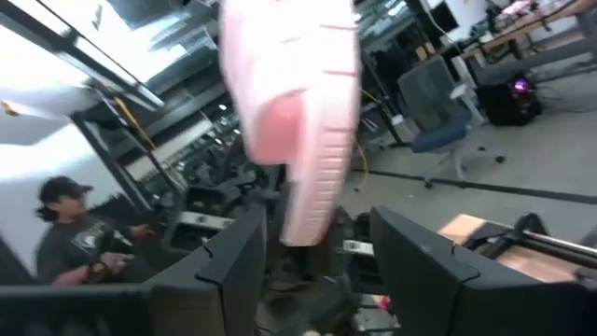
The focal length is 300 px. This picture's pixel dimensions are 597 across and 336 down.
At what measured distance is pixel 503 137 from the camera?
3011 millimetres

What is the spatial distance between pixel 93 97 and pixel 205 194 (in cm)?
434.2

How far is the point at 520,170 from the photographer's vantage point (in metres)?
2.364

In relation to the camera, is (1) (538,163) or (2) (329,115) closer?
(2) (329,115)

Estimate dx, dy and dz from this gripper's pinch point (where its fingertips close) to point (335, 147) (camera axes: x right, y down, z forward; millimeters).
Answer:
(8, -27, 37)

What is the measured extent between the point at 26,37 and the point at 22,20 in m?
0.158

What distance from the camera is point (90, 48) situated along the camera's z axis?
2.232 meters

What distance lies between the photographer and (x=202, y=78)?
4.412m

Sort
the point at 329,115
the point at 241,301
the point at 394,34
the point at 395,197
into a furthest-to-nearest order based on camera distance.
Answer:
1. the point at 394,34
2. the point at 395,197
3. the point at 329,115
4. the point at 241,301

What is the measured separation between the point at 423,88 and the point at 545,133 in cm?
109.7

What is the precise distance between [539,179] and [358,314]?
2.222 meters

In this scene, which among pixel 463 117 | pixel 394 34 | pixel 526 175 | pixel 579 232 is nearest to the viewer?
pixel 579 232

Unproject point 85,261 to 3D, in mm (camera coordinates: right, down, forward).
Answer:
(-1062, 488, 1510)

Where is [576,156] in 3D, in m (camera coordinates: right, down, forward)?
(1.980, -0.059, 2.127)

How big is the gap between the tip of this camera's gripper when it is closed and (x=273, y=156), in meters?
0.079

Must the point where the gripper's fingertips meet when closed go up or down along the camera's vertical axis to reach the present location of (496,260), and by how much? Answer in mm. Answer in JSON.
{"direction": "down", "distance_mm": 167}

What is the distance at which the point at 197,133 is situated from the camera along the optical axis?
4.384 metres

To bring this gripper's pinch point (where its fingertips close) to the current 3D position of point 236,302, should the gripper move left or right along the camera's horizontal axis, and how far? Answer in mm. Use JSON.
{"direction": "left", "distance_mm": 24}

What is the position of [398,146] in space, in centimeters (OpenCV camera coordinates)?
(161.3, -29.6, 479.3)

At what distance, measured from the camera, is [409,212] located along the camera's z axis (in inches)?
109.07

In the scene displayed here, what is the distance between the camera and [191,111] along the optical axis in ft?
14.313

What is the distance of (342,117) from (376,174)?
4.300m

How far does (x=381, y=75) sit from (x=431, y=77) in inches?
50.89

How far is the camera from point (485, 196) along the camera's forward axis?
2.320 m

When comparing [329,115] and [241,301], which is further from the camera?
[329,115]

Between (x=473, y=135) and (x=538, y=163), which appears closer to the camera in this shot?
(x=538, y=163)

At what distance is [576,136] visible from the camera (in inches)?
91.91
